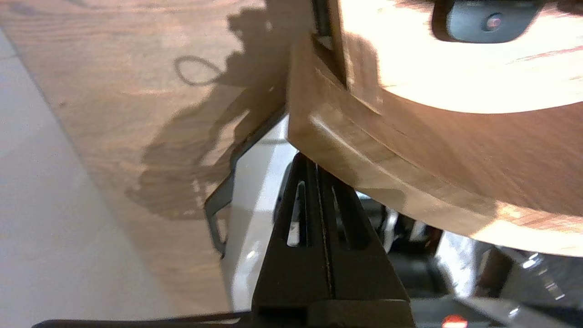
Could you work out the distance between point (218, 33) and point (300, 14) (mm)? 180 millimetres
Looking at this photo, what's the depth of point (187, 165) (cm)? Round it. 81 centimetres
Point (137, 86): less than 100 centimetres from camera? Yes
